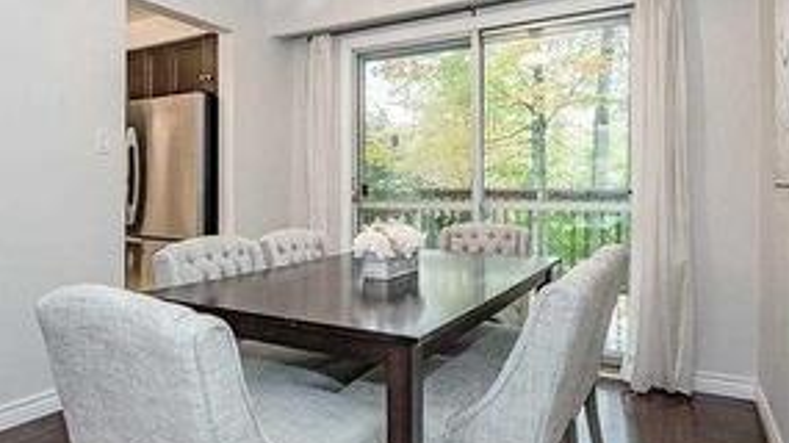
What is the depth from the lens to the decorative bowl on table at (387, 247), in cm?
221.7
